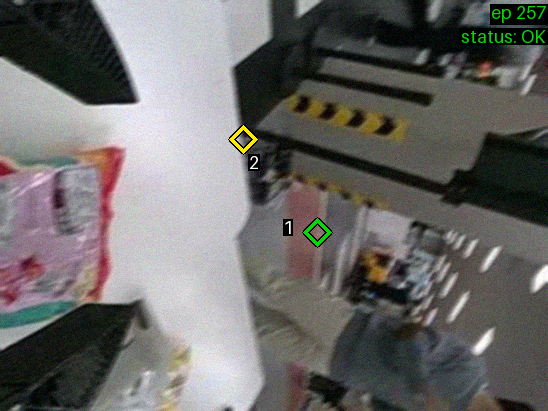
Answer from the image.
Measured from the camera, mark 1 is 4.5m away.
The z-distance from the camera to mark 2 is 2.2m.
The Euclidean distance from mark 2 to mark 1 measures 2.5m.
